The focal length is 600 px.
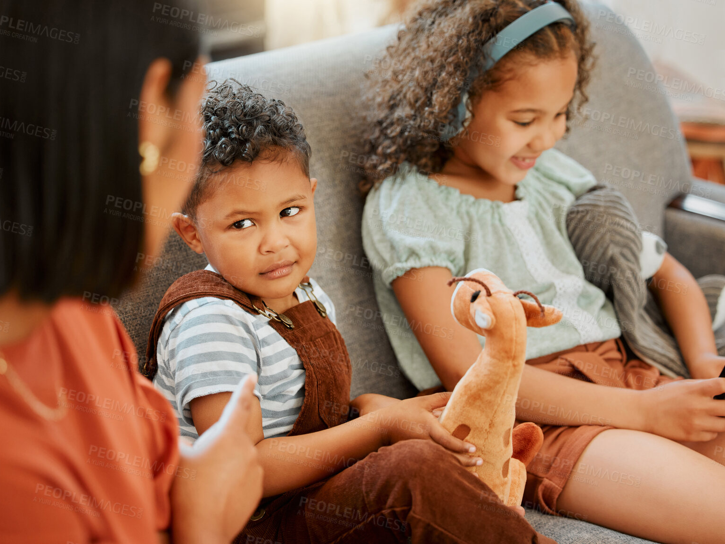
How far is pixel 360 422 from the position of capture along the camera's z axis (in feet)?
2.48

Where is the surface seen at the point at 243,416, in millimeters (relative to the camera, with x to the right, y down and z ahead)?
(-107, 130, 543)

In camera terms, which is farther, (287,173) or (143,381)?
(287,173)

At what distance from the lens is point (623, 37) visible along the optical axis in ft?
5.09

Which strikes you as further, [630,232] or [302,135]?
[630,232]

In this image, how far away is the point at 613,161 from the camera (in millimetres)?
1470

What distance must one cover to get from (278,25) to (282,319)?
6.46 ft

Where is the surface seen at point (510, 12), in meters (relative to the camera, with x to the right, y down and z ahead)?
(0.25, -0.43, 1.01)

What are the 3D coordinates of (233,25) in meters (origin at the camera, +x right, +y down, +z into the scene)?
(-0.50, -0.96, 2.37)

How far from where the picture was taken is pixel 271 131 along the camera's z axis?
0.74 m

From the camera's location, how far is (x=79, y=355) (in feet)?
1.62

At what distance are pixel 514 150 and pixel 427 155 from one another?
6.1 inches

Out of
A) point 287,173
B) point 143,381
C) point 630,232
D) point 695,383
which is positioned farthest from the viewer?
point 630,232

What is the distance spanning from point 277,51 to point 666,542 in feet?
3.41

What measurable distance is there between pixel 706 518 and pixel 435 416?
425 mm

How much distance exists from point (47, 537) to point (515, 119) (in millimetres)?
869

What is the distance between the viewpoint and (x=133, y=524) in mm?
484

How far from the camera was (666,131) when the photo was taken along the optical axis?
1.56 m

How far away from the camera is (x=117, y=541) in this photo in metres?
0.47

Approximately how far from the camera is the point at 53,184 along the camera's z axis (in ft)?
1.34

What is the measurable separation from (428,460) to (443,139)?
62cm

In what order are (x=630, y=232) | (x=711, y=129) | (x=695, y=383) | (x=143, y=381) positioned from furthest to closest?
(x=711, y=129), (x=630, y=232), (x=695, y=383), (x=143, y=381)

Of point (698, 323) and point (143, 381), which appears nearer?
point (143, 381)
